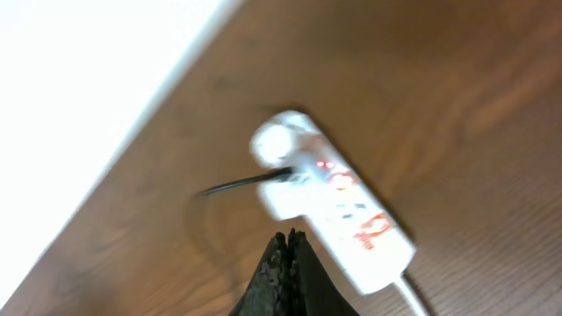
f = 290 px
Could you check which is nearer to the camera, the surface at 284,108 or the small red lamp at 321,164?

It looks like the small red lamp at 321,164 is nearer.

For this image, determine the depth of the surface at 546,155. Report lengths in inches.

The camera is 9.5 inches from the surface at 546,155.

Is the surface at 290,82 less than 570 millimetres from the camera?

yes

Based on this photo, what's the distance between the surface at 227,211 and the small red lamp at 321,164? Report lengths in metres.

They're about 0.170 metres apart.

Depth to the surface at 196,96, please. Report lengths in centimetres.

I'd say 45.5 centimetres.

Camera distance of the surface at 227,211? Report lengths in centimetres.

I'd say 40.5 centimetres.

